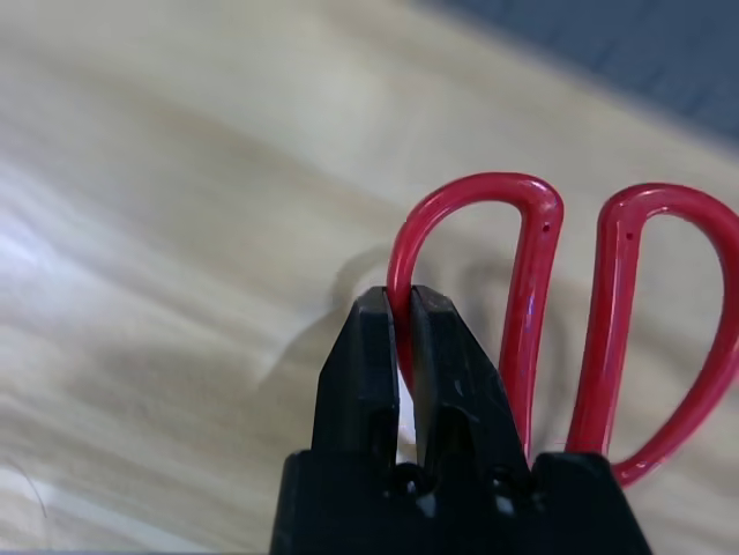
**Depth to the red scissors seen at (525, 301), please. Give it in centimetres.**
12.2 cm.

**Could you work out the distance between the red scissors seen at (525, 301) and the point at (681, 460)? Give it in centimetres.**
10.3 cm.

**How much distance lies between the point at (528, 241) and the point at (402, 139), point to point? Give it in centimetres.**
7.9 cm.

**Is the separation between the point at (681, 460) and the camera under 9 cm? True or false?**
False.

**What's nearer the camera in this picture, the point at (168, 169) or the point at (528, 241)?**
The point at (528, 241).

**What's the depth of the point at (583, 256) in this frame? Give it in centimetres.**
18.0 cm.

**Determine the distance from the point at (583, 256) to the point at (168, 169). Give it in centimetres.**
16.0 cm.

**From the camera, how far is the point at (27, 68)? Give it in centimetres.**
15.9 cm.

